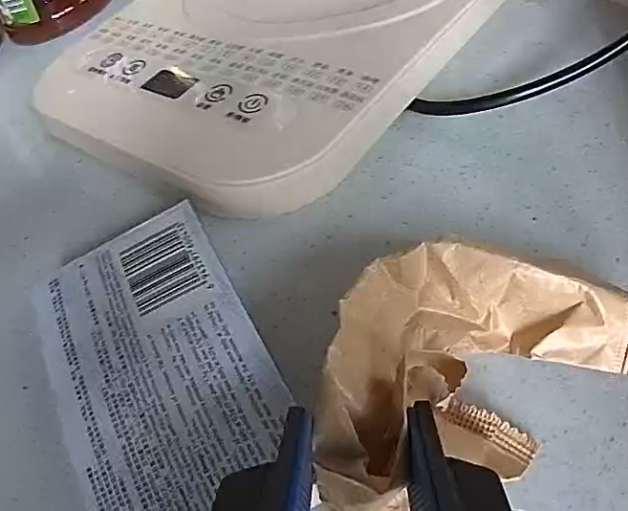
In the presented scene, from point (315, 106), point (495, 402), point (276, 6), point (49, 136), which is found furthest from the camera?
point (49, 136)

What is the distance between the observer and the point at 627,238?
0.176 m

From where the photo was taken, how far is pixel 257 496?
92 millimetres

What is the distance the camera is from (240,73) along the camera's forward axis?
220 mm

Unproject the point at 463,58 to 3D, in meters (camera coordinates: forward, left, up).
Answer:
(0.245, -0.065, 0.088)

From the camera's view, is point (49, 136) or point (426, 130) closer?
point (426, 130)

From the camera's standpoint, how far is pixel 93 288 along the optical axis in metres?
0.203

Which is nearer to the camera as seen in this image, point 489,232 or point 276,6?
point 489,232

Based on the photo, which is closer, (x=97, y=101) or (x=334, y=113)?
(x=334, y=113)

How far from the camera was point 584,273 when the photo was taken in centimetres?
17.1

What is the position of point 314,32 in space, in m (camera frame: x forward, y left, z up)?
(0.228, 0.001, 0.091)

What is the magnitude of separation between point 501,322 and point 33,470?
14.8cm

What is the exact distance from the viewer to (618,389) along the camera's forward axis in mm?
147

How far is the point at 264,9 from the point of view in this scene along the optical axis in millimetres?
250

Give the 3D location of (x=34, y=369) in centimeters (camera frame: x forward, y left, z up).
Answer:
(18.7, 9.9, -3.9)

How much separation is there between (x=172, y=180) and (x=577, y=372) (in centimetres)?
14.5

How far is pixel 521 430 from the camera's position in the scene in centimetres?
13.9

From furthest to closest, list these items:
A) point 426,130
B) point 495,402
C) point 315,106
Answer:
point 426,130 > point 315,106 > point 495,402

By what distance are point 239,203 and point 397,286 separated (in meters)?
0.066

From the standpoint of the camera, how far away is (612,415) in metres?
0.143

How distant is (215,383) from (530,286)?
0.095 metres

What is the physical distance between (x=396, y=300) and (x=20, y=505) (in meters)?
0.133
